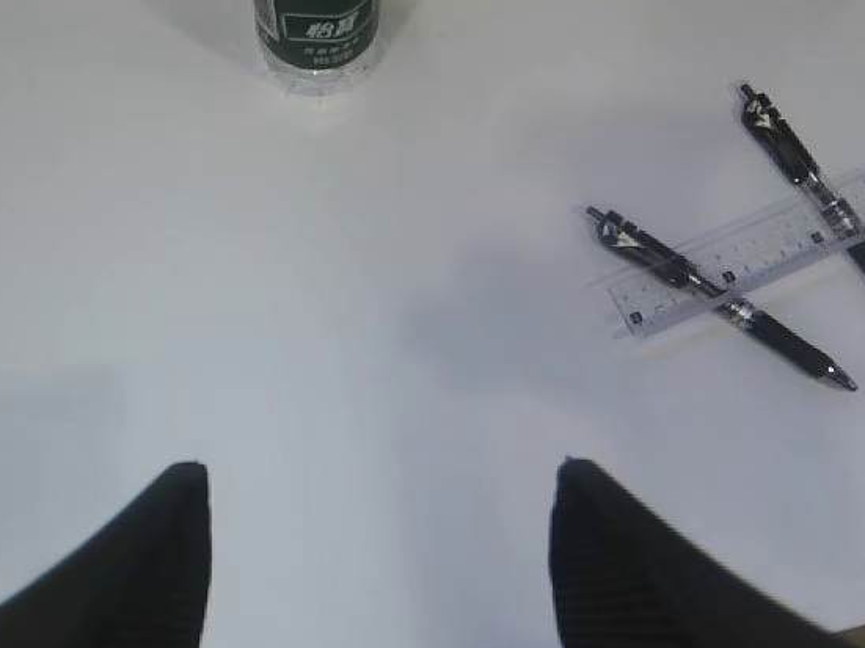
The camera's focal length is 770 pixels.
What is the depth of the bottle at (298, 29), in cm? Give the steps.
True size ≈ 5.7 cm
Edge pixels: (255, 29), (377, 29)
Size in pixels = 377 - 255 = 122 px
Depth = focal length * true size / size in pixels = 770 * 5.7 / 122 = 36.0 cm
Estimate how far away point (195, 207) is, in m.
0.377
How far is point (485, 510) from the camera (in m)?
0.344
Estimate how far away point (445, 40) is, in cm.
40.9
